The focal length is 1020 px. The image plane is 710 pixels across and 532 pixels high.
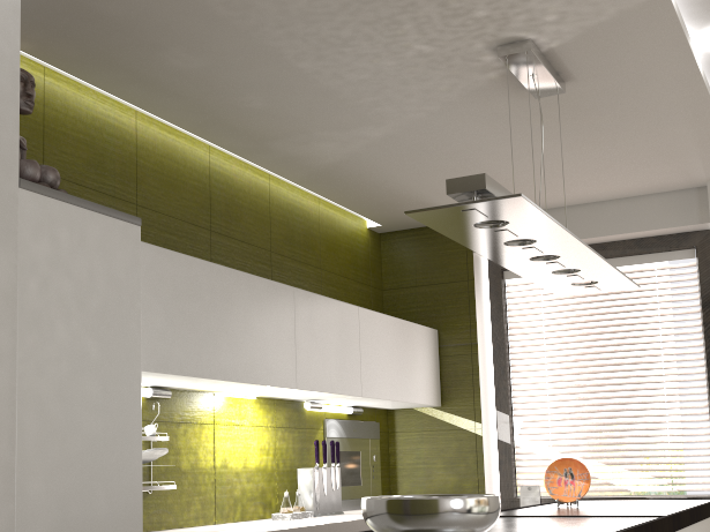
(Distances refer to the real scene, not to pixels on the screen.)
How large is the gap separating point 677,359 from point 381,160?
6.54ft

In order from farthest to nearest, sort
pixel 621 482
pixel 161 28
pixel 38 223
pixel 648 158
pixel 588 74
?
pixel 621 482
pixel 648 158
pixel 588 74
pixel 161 28
pixel 38 223

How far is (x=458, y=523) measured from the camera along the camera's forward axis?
7.08 ft

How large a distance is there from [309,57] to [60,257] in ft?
3.83

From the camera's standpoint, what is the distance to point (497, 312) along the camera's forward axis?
586cm

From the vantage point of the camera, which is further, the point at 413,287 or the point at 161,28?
the point at 413,287

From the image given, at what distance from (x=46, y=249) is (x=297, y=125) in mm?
1607

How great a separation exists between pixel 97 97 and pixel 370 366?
189cm

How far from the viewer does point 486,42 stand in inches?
135

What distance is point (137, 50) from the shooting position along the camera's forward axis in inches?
131

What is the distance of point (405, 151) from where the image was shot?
454 cm

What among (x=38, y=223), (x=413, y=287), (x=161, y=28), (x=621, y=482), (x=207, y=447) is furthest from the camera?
(x=413, y=287)

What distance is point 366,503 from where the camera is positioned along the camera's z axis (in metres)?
2.25

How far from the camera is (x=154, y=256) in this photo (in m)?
3.40

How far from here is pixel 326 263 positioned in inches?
211

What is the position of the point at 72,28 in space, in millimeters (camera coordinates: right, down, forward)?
(-872, -732, 3149)

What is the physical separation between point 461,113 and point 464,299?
1882mm

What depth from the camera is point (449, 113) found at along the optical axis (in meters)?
4.09

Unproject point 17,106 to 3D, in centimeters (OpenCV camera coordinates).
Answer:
(-90, -42, 269)

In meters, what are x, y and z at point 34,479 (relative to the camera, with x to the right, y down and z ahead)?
(-0.83, 0.55, 2.57)

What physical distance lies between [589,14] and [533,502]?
9.81ft

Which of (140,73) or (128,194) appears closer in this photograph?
(140,73)

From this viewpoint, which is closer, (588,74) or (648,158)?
(588,74)
